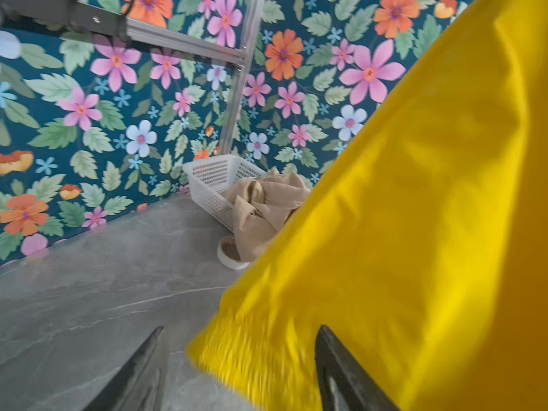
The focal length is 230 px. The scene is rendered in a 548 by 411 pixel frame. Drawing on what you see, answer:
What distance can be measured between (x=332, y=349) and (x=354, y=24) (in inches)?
28.76

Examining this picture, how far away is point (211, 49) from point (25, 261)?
23.98 inches

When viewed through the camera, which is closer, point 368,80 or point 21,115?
point 21,115

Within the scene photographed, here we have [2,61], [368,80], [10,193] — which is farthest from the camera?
[368,80]

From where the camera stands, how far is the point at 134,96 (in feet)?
1.552

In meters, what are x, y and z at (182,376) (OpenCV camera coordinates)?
(-0.145, 0.252, 0.342)

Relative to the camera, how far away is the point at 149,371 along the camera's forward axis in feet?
0.215

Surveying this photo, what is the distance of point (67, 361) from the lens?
296 mm

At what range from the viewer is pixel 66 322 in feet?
1.085

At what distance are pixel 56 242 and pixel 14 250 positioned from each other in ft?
0.232

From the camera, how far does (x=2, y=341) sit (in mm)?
281

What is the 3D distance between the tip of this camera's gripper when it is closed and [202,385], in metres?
0.343

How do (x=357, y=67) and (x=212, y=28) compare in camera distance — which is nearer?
(x=212, y=28)

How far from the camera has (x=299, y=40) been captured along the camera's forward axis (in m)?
0.668

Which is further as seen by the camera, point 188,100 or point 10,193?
point 188,100

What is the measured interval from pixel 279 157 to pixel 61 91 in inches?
23.31

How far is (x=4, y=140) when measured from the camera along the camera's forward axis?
31.0 centimetres

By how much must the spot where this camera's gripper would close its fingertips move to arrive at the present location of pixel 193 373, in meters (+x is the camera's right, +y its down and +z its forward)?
(-0.116, 0.200, 0.259)

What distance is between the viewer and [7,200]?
1.115 ft

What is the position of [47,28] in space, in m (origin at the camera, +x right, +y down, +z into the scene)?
(-0.342, -0.251, 0.305)

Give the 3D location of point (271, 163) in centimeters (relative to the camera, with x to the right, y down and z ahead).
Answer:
(-1.8, -14.0, 82.6)

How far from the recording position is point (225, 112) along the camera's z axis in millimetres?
790

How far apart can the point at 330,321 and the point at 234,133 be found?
2.556 ft

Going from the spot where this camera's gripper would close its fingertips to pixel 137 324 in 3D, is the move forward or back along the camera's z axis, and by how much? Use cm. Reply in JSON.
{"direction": "forward", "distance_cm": 28.0}

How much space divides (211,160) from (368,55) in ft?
1.678

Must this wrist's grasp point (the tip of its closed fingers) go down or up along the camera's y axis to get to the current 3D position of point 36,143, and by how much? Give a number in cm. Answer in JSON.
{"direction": "up", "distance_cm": 15.4}

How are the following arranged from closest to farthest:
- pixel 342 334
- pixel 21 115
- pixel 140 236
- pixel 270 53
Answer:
pixel 342 334 → pixel 21 115 → pixel 140 236 → pixel 270 53
